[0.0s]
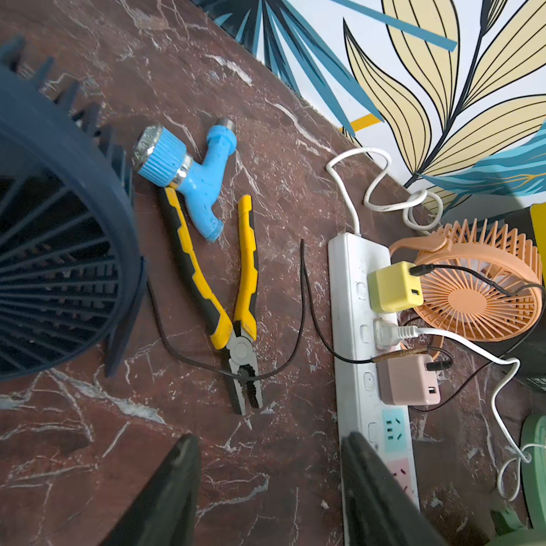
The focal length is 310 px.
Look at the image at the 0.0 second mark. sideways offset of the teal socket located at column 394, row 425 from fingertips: right 0.124 m
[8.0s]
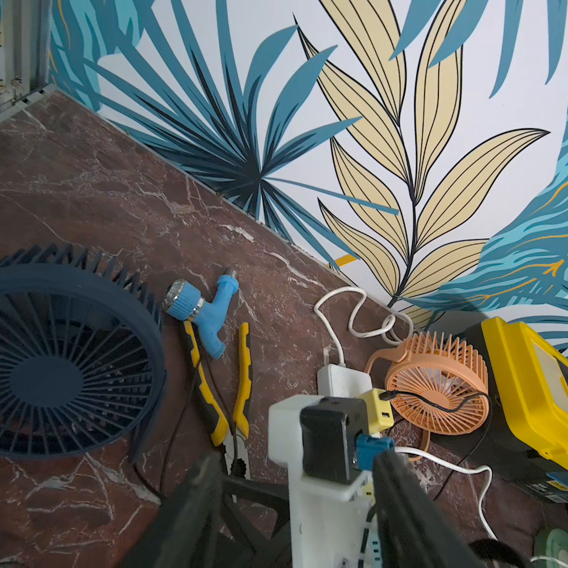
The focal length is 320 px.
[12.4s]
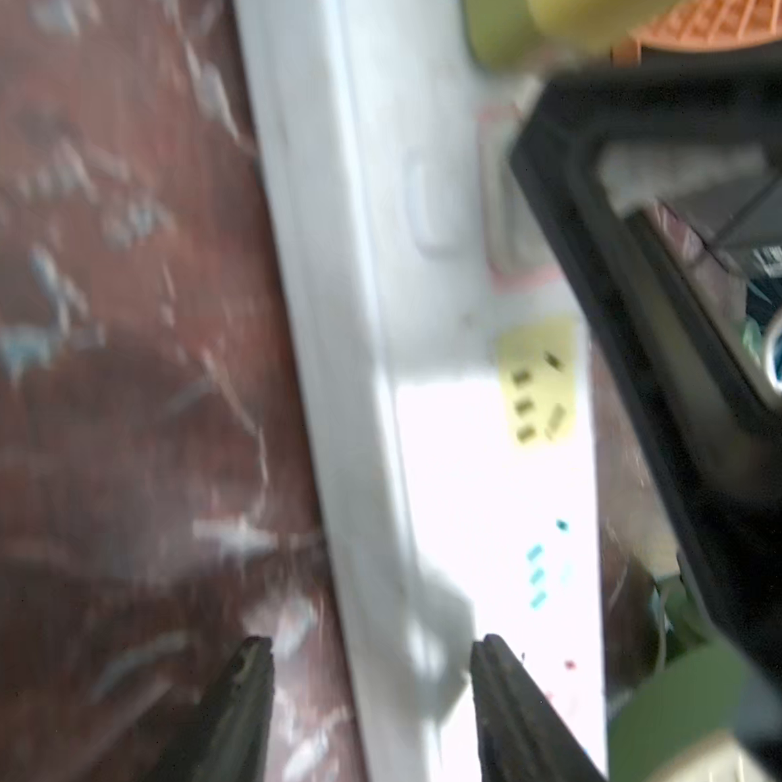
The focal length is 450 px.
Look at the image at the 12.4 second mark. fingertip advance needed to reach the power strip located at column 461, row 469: 0.017 m
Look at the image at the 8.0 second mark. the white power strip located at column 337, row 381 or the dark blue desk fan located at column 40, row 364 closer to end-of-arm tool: the dark blue desk fan
